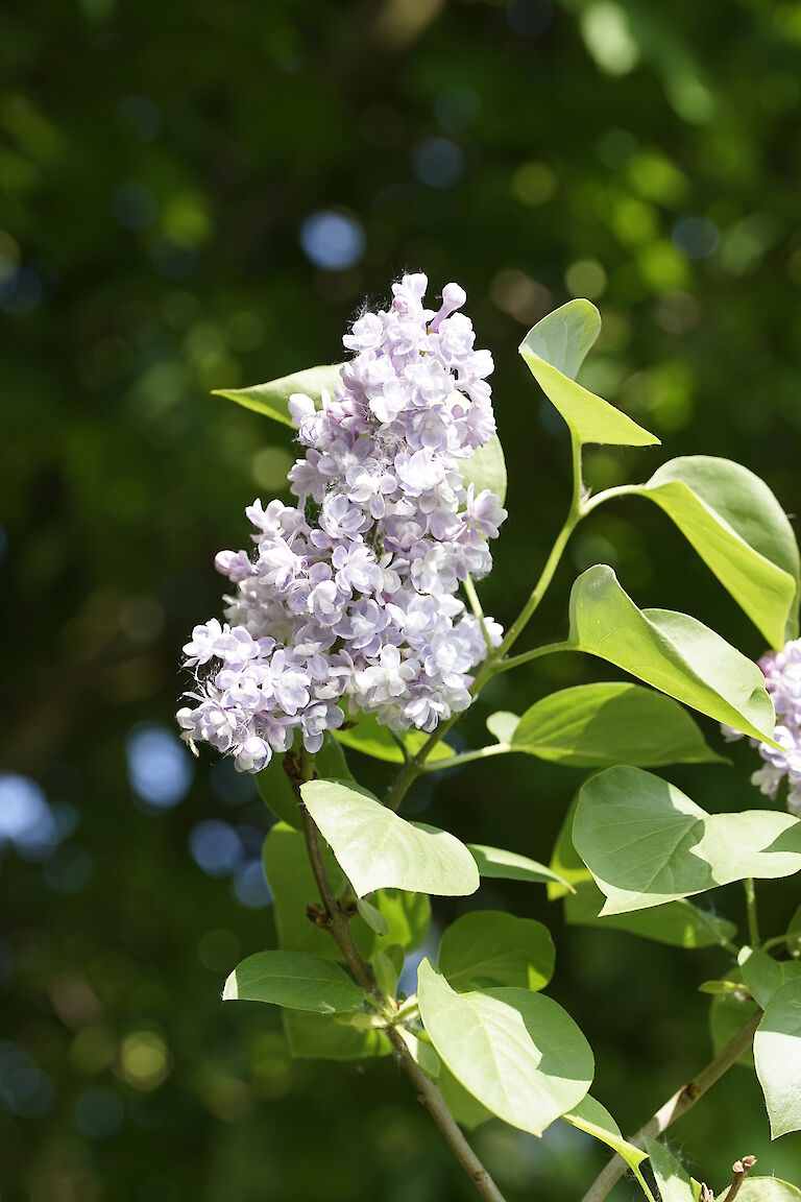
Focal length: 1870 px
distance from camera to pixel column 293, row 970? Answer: 573 mm
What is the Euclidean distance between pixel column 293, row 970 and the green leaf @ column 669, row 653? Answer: 152 mm
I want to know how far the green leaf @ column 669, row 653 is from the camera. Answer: 537 mm
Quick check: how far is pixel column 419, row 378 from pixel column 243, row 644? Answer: 97 mm
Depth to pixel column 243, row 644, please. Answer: 572 mm
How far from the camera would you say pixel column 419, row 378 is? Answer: 563 mm
